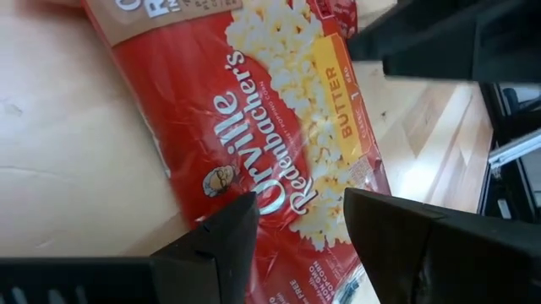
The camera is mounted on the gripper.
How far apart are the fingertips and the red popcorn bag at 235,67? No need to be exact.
6 centimeters.
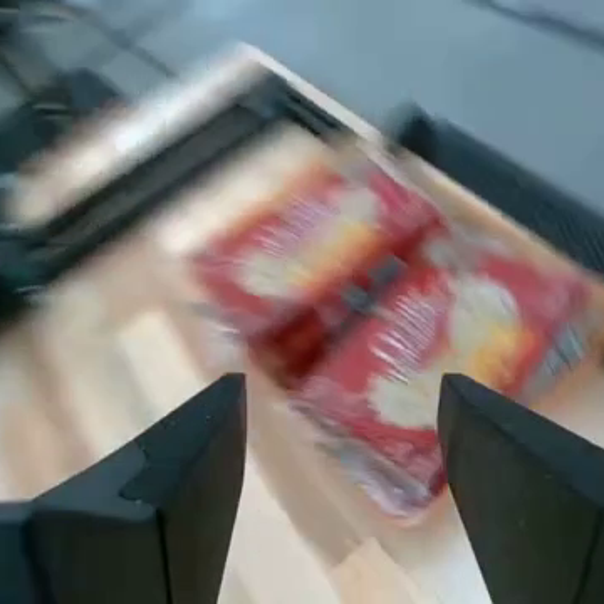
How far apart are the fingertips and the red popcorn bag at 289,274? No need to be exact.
29 centimeters.
